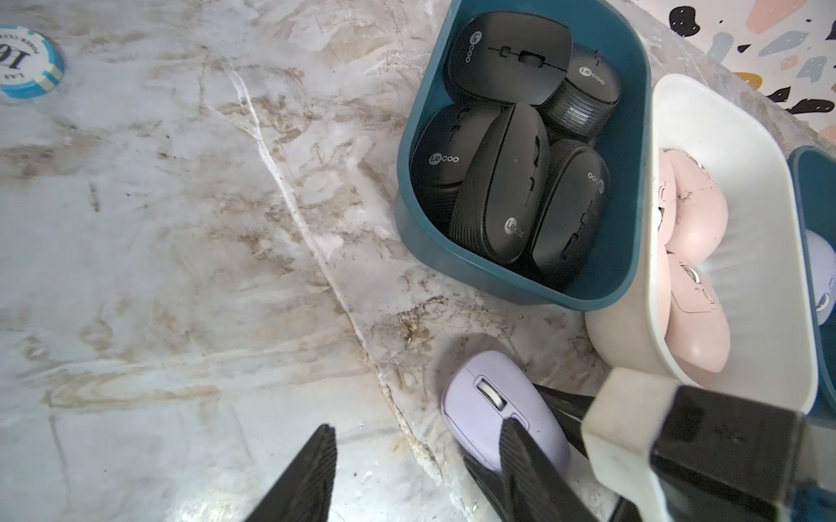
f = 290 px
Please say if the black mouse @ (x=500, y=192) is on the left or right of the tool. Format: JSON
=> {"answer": "right"}
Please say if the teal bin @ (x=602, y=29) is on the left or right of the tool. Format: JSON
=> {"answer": "right"}
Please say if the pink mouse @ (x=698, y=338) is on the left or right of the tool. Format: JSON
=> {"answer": "right"}
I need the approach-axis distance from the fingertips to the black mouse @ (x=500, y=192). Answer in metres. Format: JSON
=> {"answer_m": 0.100}
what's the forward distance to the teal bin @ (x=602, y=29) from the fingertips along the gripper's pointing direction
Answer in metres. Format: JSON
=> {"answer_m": 0.240}
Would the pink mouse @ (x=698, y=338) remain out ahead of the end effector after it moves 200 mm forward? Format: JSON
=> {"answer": false}
